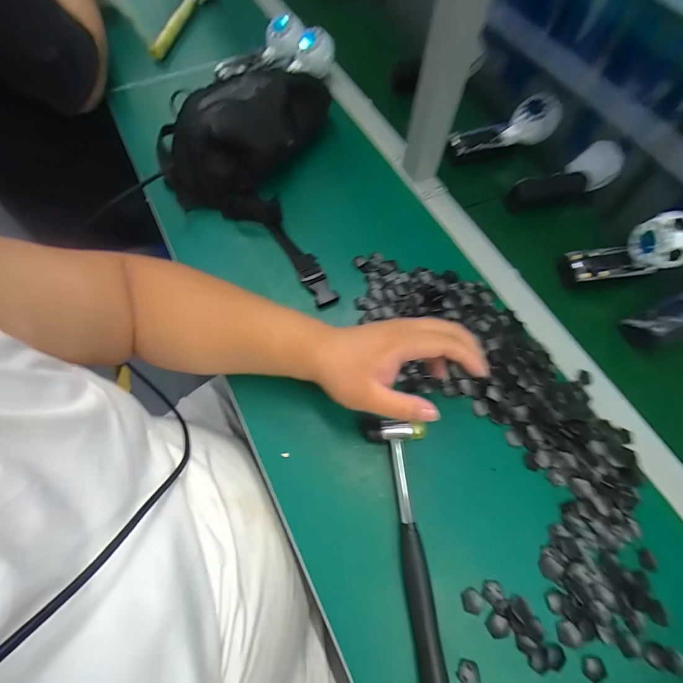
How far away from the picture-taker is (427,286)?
0.452 meters

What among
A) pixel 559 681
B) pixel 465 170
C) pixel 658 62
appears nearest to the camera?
pixel 559 681

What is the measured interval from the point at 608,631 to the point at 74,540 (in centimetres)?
42.8

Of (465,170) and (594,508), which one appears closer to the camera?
(594,508)

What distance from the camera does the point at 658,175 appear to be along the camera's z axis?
88.8 cm

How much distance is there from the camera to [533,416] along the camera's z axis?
38.9 centimetres

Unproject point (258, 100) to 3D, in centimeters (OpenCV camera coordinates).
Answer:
(-10.9, -31.5, 47.5)

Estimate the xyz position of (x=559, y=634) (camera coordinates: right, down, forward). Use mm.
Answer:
(191, 256, 319)

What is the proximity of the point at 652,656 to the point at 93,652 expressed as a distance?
1.406ft

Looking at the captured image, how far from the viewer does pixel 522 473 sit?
0.376 meters

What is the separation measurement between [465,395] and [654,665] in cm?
26.9

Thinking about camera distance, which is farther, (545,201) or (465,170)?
(465,170)

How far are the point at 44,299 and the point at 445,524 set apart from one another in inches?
16.75

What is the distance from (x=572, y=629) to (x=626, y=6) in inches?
53.57

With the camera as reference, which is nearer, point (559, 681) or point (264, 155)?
point (559, 681)

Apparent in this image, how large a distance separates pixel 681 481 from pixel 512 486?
0.178 metres

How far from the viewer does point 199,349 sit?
373mm

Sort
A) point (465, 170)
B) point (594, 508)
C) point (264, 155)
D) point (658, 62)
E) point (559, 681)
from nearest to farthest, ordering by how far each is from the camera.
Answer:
point (559, 681) < point (594, 508) < point (264, 155) < point (465, 170) < point (658, 62)

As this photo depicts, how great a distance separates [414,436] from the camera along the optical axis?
0.375 metres

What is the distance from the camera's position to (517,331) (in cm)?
43.5

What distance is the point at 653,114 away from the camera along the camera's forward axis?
943 millimetres

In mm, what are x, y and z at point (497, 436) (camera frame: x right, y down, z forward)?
(167, 101, 390)

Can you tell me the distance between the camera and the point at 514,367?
1.335 feet
